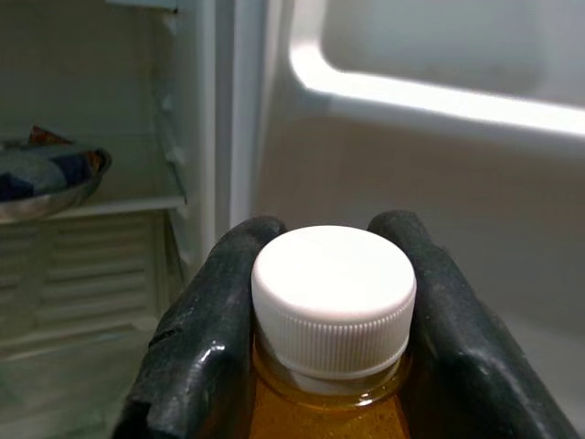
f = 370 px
Which lies at the greater depth: the point at (62, 266) or the white cap near (333, 293)? Reply in plain English.
Answer:
Between the white cap near (333, 293) and the point at (62, 266), the one that lies farther from the camera is the point at (62, 266).
What's the z-distance of the point at (19, 187) from the camera? Reply in plain English.
Answer:
The depth of the point at (19, 187) is 318 millimetres.
How far does the camera sit from the point at (212, 39)? Reply in plain English.
Answer:
Looking through the camera, the point at (212, 39) is about 226 millimetres away.
Is the distance from the camera to the point at (228, 223) greater than the distance to the point at (222, 86)? Write 1 for yes and 0 for no.
Answer:
1
depth check: the point at (173, 30) vs the point at (292, 234), which is farther
Reply in plain English.
Answer:
Of the pair the point at (173, 30) and the point at (292, 234), the one farther out is the point at (173, 30).
The point at (222, 86) and the white cap near (333, 293): distance? Reply in plain English.
Answer:
A string stretched from the point at (222, 86) to the white cap near (333, 293) would measure 195 millimetres.
